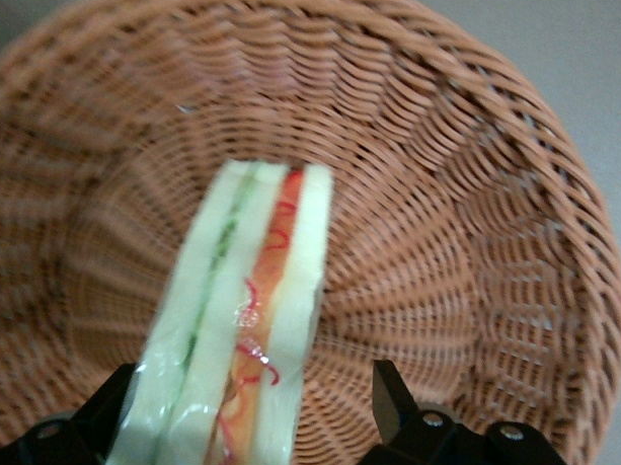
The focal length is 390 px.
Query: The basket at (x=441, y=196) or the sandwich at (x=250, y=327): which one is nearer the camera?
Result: the sandwich
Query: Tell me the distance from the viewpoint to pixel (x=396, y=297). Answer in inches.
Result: ~7.4 in
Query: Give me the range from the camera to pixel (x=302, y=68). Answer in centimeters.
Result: ~16.1 cm
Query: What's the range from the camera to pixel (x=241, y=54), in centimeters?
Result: ~15.7 cm
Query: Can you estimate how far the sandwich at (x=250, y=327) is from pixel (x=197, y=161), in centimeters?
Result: ~9.6 cm
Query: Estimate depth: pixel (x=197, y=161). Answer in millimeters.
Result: ~186 mm
